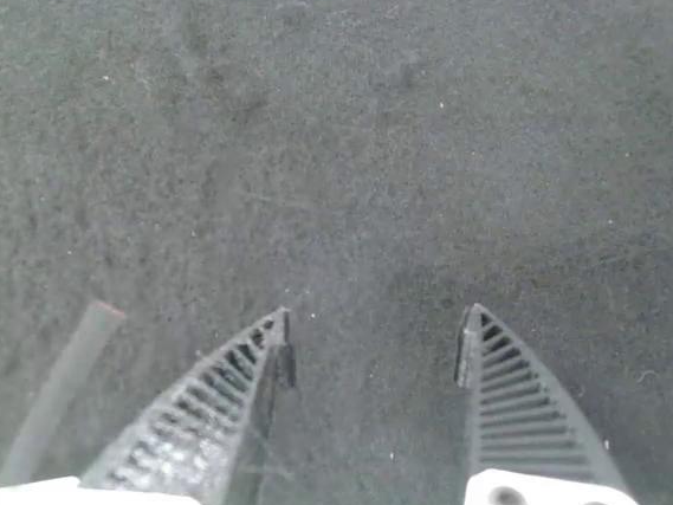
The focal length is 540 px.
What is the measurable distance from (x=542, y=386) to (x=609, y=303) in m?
0.075

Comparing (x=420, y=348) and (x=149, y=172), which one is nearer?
(x=420, y=348)

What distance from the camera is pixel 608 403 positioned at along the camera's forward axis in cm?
15.4

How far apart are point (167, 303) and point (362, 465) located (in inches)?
3.22

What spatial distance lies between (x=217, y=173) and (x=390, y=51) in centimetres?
7.6

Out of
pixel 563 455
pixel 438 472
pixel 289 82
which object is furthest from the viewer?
pixel 289 82

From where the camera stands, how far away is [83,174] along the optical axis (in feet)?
0.649

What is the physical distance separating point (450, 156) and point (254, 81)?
0.252 ft

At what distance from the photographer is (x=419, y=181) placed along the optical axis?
180 millimetres

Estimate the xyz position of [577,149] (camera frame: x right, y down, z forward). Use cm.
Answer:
(7.9, -3.4, 17.5)

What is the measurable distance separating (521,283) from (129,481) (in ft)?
0.408

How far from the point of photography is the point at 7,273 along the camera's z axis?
19.1 centimetres

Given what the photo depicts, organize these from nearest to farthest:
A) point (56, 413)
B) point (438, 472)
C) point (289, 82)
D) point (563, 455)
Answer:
point (563, 455) → point (438, 472) → point (56, 413) → point (289, 82)

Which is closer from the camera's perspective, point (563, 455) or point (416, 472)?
point (563, 455)

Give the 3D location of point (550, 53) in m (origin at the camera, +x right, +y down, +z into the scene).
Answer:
(0.074, -0.068, 0.185)

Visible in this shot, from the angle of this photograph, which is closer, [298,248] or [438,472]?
[438,472]

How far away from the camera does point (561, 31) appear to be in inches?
7.36

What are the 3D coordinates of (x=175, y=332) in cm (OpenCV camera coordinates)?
(-5.3, 2.6, 17.7)

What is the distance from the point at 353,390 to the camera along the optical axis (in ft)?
0.540

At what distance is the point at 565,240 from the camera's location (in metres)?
0.168

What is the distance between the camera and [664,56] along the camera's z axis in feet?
0.587

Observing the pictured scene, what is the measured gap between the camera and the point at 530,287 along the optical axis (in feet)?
0.542

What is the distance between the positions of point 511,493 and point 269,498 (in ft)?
0.333
